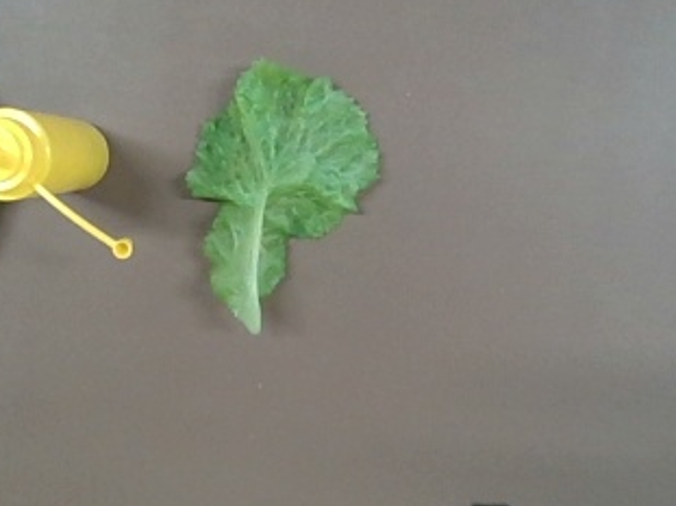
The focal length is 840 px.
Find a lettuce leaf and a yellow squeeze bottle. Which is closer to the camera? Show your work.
Lettuce leaf: at (288, 159), depth ≈ 55.0 cm
Yellow squeeze bottle: at (16, 155), depth ≈ 41.8 cm
Compare the depths: 41.8 < 55.0
Answer: yellow squeeze bottle
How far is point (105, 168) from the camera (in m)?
0.557
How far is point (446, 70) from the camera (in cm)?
56.4
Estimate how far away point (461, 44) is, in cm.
56.3
